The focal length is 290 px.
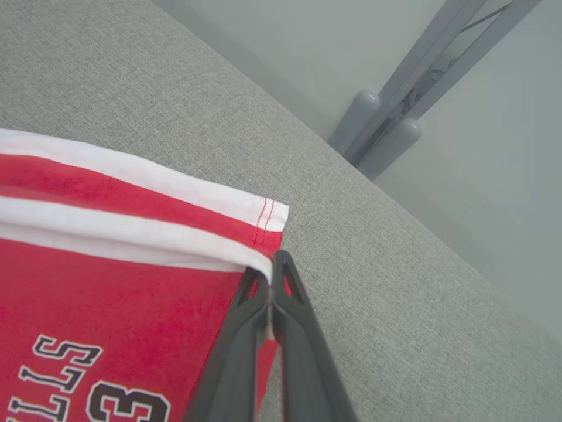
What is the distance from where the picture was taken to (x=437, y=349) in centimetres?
20.4

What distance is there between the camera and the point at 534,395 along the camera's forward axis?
0.703 ft

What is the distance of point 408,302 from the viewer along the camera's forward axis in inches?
8.47

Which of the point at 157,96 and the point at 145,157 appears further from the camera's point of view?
the point at 157,96

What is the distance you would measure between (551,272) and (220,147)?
50.5 cm

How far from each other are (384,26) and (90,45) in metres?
0.31

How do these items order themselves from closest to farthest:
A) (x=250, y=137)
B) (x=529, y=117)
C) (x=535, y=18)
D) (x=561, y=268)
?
(x=250, y=137)
(x=535, y=18)
(x=529, y=117)
(x=561, y=268)

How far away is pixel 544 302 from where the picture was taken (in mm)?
461

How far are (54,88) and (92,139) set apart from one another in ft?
0.17

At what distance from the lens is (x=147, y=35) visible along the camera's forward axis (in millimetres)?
262

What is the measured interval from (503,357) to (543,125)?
25.9cm

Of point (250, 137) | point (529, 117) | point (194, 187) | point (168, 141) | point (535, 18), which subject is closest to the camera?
point (194, 187)

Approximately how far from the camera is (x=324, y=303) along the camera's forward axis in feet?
0.63

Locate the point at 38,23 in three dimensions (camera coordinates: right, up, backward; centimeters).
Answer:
(-19.4, 15.0, -22.7)

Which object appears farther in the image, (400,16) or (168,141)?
(400,16)

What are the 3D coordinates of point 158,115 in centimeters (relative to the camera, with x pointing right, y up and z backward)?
(-9.3, 7.2, -22.1)

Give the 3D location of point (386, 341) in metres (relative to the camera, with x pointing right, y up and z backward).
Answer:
(0.072, -0.089, -0.194)

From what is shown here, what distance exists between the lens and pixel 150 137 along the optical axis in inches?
8.23

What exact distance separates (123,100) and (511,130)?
0.40 meters

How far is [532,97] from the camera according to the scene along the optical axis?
32.0 cm

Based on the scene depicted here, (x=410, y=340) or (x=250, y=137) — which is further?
(x=250, y=137)

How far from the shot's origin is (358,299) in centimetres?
20.3

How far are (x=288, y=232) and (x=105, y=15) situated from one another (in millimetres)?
251
